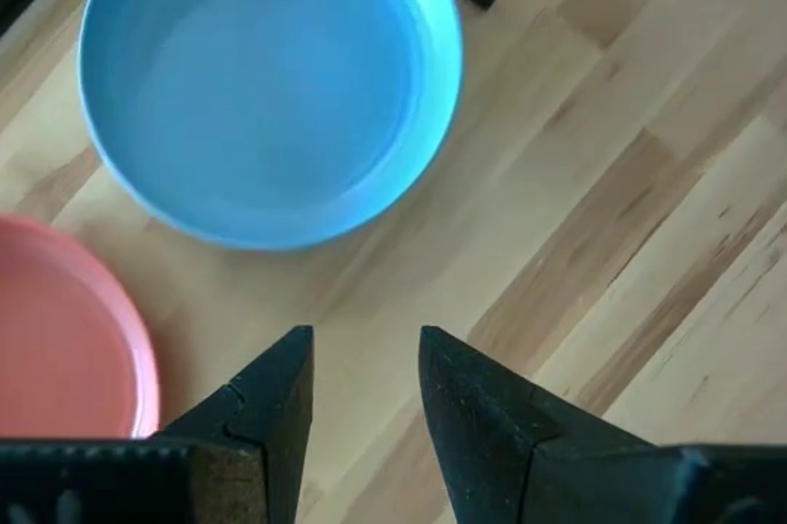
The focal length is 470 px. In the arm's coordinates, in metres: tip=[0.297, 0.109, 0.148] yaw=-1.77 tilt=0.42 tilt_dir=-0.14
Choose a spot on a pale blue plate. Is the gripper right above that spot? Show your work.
Pale blue plate: pixel (270, 104)
Spot straight below the gripper: (356, 320)
Error right in the picture ≈ -0.048 m
Error up in the picture ≈ 0.123 m
Picture right, in the arm's axes = (cos(yaw), sin(yaw)) = (cos(-1.77), sin(-1.77)) = (-0.198, -0.980)
Picture up, in the arm's axes = (-sin(yaw), cos(yaw)) = (0.980, -0.198)
Move = error right × picture right + error up × picture up = -0.048 × (-0.198, -0.980) + 0.123 × (0.980, -0.198) = (0.130, 0.023) m
Target = tip + move = (0.297, 0.109) + (0.130, 0.023) = (0.427, 0.132) m
Distance to move = √(0.130² + 0.023²) = 0.132 m
Lined up (within 0.02 m)? 0.132 ≥ 0.02, so no
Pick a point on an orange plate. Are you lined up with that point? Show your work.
Orange plate: pixel (8, 348)
Spot straight below the gripper: (356, 320)
Error right in the picture ≈ -0.199 m
Error up in the picture ≈ -0.017 m
Picture right, in the arm's axes = (cos(yaw), sin(yaw)) = (cos(-1.77), sin(-1.77)) = (-0.198, -0.980)
Picture up, in the arm's axes = (-sin(yaw), cos(yaw)) = (0.980, -0.198)
Move = error right × picture right + error up × picture up = -0.199 × (-0.198, -0.980) + (-0.017) × (0.980, -0.198) = (0.023, 0.198) m
Target = tip + move = (0.297, 0.109) + (0.023, 0.198) = (0.320, 0.307) m
Distance to move = √(0.023² + 0.198²) = 0.199 m
Lined up (within 0.02 m)? 0.199 ≥ 0.02, so no
